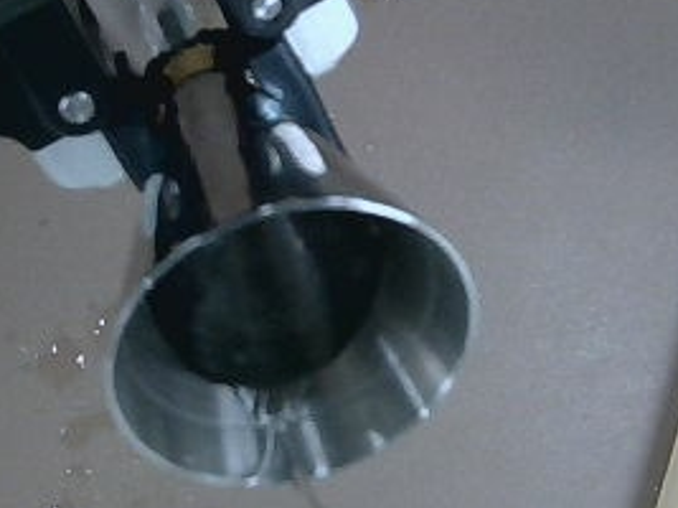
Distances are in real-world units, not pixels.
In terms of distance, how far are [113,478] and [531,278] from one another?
0.493 feet

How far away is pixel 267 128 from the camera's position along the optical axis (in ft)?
0.532

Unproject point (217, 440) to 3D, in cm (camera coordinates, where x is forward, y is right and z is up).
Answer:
(16.1, -1.7, -2.5)

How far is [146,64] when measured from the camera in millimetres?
200

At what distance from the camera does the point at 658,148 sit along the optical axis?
0.386m

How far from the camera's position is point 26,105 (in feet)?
0.572

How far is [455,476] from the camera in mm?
405

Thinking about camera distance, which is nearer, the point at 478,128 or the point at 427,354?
the point at 427,354

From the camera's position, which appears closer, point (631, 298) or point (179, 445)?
point (179, 445)

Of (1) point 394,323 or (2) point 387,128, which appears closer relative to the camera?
(1) point 394,323

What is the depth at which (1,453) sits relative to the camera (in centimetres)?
37.0

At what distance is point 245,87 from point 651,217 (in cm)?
24.6

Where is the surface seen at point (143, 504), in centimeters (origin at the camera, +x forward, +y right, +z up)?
(38.5, -6.4, -8.1)

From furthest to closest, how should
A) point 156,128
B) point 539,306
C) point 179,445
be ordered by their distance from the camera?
1. point 539,306
2. point 156,128
3. point 179,445

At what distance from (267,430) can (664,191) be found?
0.258m

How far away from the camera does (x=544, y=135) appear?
14.82 inches

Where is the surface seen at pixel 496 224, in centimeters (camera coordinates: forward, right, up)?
(38.2, 5.0, 1.0)

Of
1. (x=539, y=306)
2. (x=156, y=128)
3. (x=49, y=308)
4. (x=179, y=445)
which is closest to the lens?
(x=179, y=445)

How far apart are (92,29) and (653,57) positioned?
0.240 m

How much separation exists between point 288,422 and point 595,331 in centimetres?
25.3

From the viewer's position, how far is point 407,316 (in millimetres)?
160

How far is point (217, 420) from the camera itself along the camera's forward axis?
0.532 ft

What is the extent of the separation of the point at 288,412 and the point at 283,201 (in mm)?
39
